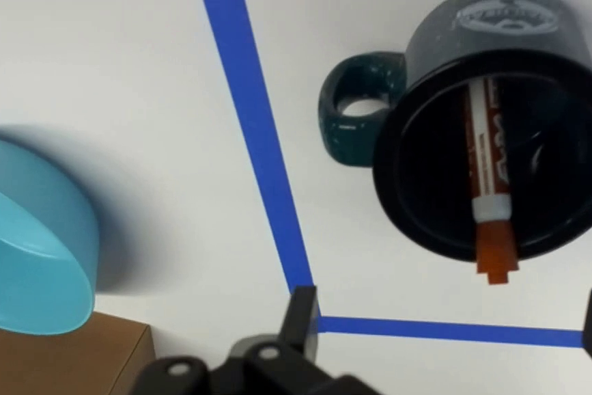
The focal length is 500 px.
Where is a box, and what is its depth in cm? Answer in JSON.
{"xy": [44, 369], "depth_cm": 44.9}
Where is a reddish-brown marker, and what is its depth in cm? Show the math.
Pixel: (489, 156)
Edges: (470, 183), (508, 179)
Apparent size = √((508 - 470)² + (183 - 179)²) = 38 px
Real size ≈ 1.7 cm
Distance = focal length × real size / apparent size = 500 × 1.7 / 38 = 22.4 cm
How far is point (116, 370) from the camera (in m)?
0.461
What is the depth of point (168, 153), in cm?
34.4
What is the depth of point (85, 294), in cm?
40.0
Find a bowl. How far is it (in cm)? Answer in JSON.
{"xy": [17, 225], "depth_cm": 42.2}
